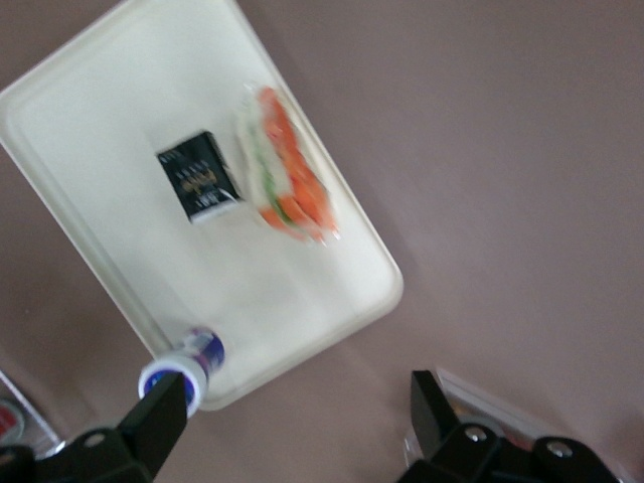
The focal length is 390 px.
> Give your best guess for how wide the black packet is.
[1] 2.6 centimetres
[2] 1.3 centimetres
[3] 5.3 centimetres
3
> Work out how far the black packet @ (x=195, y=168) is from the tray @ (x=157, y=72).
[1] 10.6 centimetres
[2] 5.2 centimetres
1
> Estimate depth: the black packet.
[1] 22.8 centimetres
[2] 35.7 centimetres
2
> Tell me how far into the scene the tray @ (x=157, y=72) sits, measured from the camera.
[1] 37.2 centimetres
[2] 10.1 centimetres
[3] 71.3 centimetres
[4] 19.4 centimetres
1
